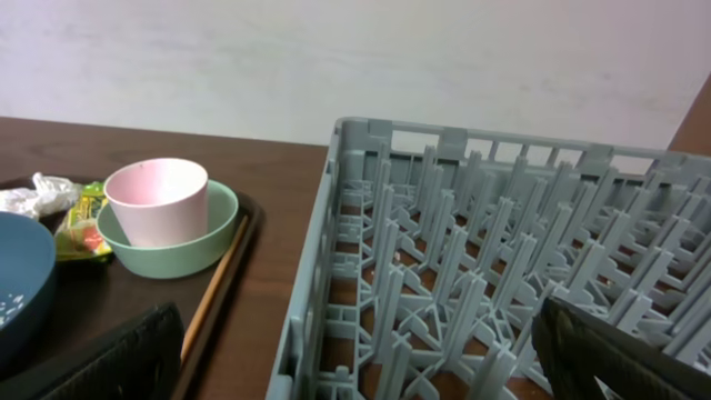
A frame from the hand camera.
Figure out the distance from the fingertips to the wooden stick located at (196, 323).
=> about 8.9 inches
